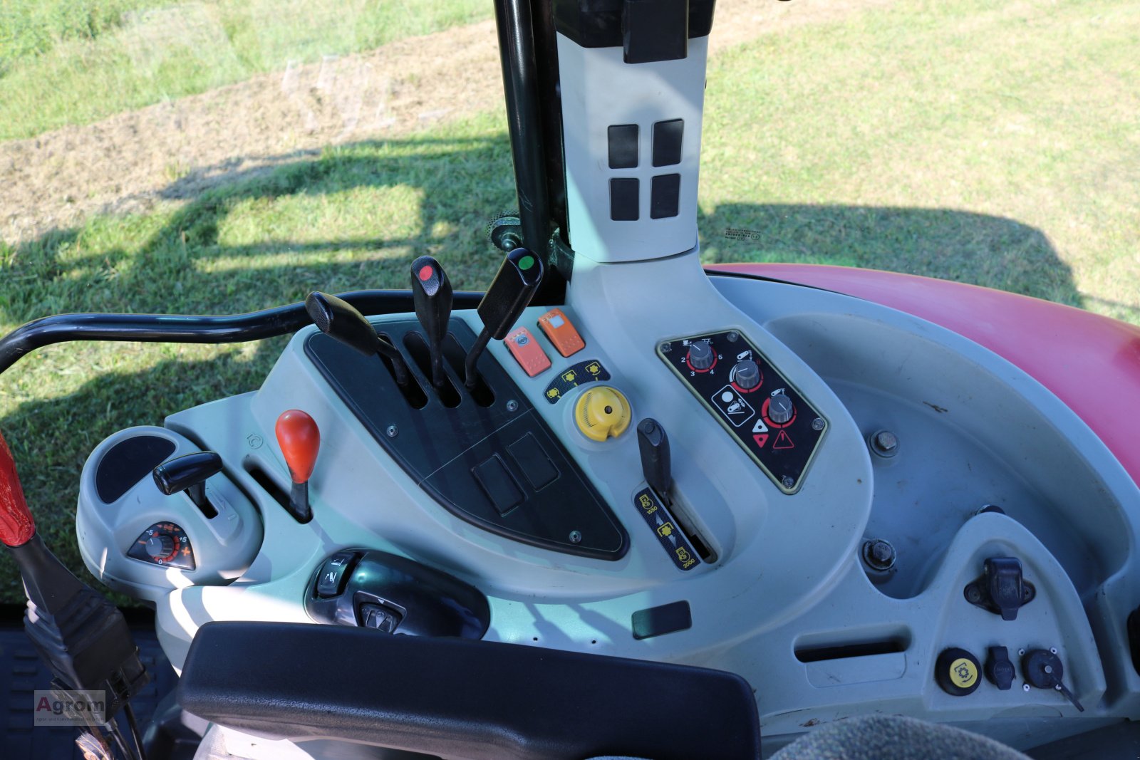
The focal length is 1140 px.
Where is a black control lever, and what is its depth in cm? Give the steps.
Pixel: (504, 303)
Endpoints: (464, 383), (530, 252)
Size in pixels = √((530 − 464)² + (383 − 252)²) = 147 px
True size ≈ 11.1 cm
Distance from the camera = focal length × true size ÷ size in pixels = 1140 × 11.1 ÷ 147 = 86.1 cm
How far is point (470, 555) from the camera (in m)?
0.868
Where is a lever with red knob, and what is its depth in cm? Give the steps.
Pixel: (299, 457)
Endpoints: (296, 409), (302, 522)
Size in pixels = √((302 − 296)² + (522 − 409)²) = 113 px
True size ≈ 8.4 cm
Distance from the camera = focal length × true size ÷ size in pixels = 1140 × 8.4 ÷ 113 = 84.7 cm
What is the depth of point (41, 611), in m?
0.875
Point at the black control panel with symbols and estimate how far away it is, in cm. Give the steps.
Pixel: (750, 401)
Endpoints: (687, 337), (809, 463)
Size in pixels = √((809 − 687)² + (463 − 337)²) = 175 px
True size ≈ 14.0 cm
Distance from the camera = focal length × true size ÷ size in pixels = 1140 × 14.0 ÷ 175 = 91.2 cm
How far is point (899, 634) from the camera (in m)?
0.849
